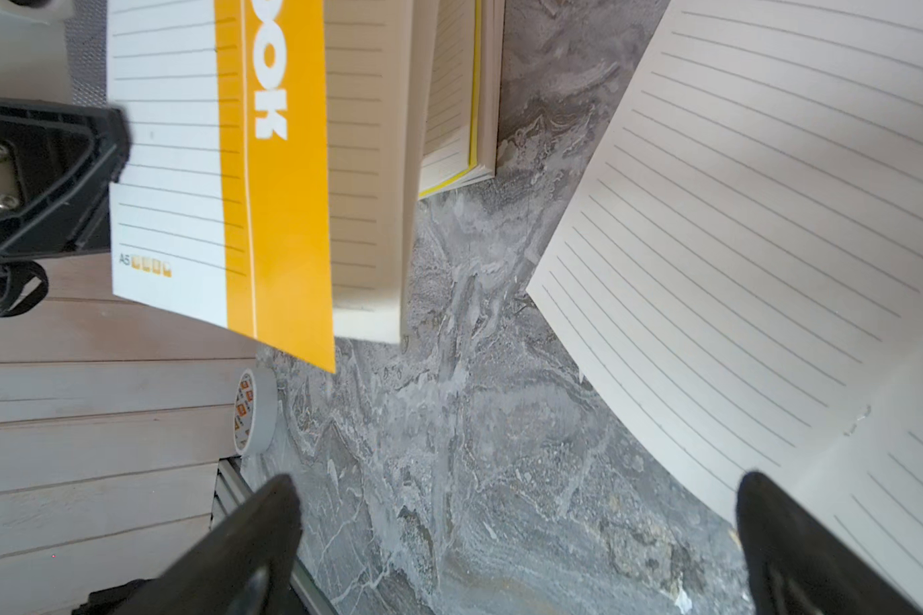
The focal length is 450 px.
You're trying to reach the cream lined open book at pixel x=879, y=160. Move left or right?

Right.

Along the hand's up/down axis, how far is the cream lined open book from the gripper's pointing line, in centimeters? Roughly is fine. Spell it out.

Up by four centimetres.

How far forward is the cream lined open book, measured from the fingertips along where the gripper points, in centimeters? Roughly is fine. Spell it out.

Eight centimetres.

